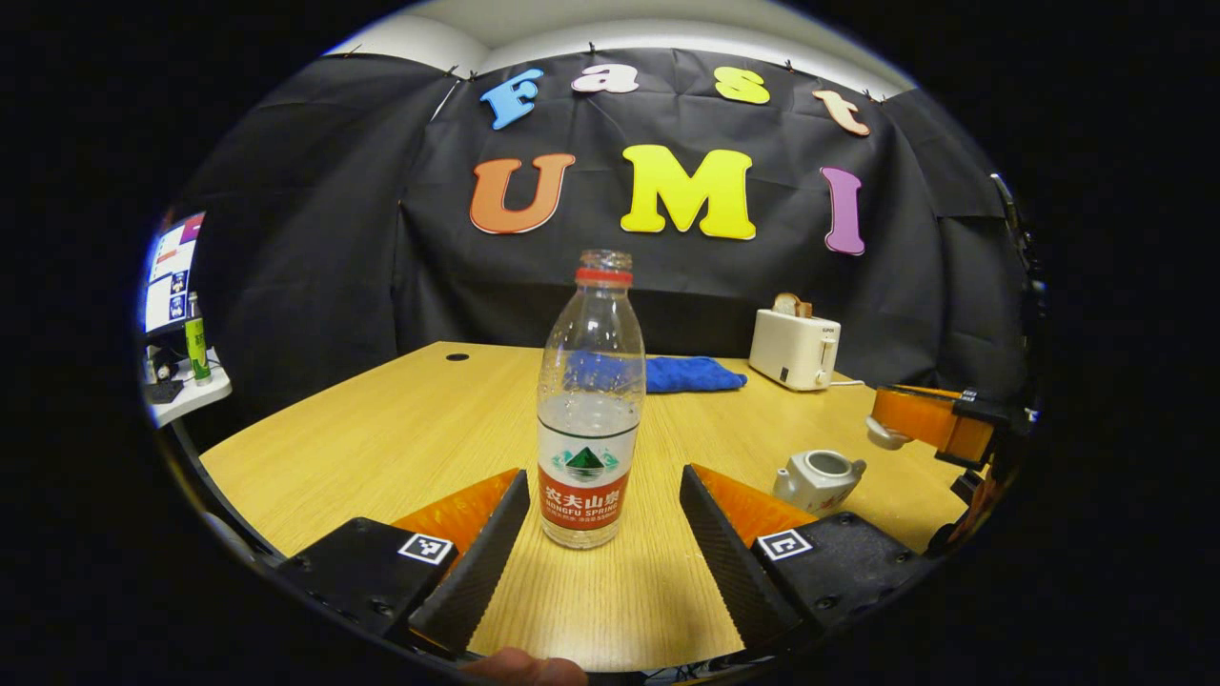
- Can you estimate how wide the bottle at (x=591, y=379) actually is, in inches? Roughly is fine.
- About 2 in, judging by the image.
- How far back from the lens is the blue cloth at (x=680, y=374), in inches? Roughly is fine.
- Close to 20 in.
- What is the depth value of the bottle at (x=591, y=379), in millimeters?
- About 137 mm.
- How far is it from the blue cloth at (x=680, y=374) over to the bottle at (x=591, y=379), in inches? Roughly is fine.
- Roughly 15 in in a straight line.
